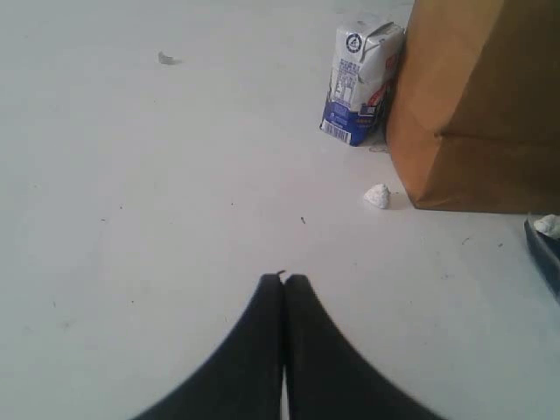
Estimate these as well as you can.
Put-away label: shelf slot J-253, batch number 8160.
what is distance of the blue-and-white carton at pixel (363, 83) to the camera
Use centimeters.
36.1

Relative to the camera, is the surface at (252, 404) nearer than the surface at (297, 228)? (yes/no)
yes

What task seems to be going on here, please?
It looks like a gripper may be about to pick up or move items on a table, though the exact task isn't clear.

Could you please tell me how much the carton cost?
I'm sorry, but the photo doesn't show what the carton cost, so I can't tell.

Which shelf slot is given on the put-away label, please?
Shelf slot J-253.

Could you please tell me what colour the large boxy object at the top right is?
It is brown.

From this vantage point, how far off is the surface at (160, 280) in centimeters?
27.4

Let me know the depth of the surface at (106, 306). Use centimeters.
25.8

